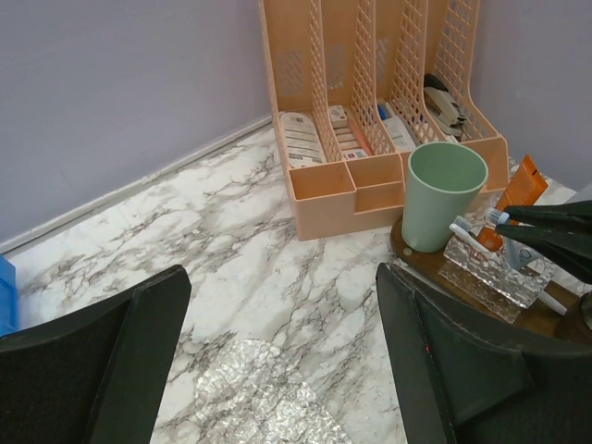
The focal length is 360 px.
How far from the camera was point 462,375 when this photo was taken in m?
0.074

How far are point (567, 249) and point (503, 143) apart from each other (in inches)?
13.20

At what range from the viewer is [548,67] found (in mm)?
560

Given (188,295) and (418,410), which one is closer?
(418,410)

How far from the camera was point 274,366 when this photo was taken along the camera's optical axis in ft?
1.389

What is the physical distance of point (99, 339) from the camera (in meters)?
0.082

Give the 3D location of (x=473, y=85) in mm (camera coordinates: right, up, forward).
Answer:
(326, 265, 675)

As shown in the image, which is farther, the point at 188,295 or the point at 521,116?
the point at 521,116

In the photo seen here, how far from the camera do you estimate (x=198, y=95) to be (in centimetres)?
63.7

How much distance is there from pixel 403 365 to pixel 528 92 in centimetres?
65.8

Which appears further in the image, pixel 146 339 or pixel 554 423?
pixel 146 339

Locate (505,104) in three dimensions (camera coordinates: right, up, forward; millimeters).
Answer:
(369, 220, 643)

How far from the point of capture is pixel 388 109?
713mm

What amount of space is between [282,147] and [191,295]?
25.1cm

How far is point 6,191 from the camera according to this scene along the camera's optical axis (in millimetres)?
531

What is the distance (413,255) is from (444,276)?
47 millimetres

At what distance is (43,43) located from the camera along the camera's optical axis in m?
0.456
